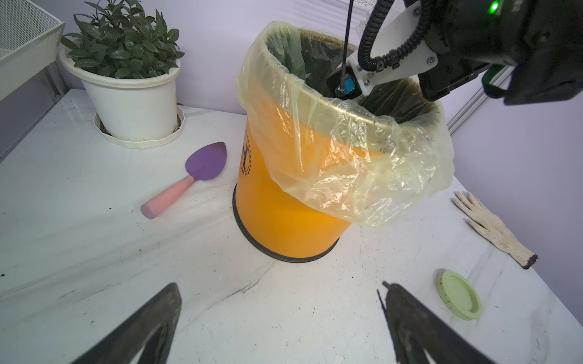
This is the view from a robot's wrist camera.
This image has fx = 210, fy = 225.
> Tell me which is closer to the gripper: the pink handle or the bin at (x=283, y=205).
bin
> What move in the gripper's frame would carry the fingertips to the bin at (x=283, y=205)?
0.4 cm to the left, 5.8 cm down, 15.7 cm forward
